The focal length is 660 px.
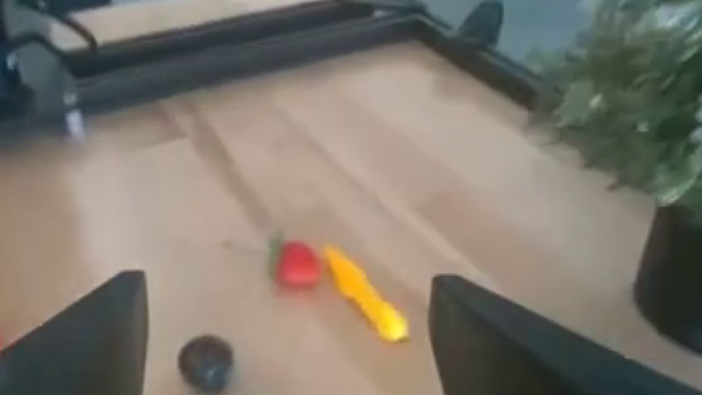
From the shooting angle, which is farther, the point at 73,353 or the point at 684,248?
the point at 684,248

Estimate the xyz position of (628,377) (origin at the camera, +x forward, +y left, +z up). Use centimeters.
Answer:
(7.6, -2.9, -2.0)

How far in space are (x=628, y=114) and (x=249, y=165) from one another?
0.239 meters

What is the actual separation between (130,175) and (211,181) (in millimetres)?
54

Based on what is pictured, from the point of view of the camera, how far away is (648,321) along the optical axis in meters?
0.356

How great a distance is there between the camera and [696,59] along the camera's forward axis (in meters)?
0.249

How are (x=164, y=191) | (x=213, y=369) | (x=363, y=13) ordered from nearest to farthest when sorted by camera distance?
(x=213, y=369)
(x=164, y=191)
(x=363, y=13)

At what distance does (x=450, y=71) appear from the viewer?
1.849ft

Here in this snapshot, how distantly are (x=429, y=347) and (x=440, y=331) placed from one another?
22.7cm

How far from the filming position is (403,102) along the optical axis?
517mm

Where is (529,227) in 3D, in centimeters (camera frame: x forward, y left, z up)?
(40.8, -10.1, -1.8)

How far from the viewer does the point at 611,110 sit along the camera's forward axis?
270 millimetres

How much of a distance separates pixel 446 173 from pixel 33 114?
281 mm

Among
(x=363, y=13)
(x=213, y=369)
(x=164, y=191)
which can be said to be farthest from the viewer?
(x=363, y=13)

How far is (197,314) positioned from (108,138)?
184 mm

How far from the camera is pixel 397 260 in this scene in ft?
1.222

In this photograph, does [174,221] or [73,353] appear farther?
[174,221]

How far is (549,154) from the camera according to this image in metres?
0.479

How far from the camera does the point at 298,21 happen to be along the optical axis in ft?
1.903

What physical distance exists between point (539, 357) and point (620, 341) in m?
0.289

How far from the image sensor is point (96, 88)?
0.458 meters

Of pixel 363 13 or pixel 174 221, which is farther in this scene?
pixel 363 13

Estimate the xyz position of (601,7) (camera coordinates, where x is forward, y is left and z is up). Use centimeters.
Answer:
(29.5, -10.3, 8.0)
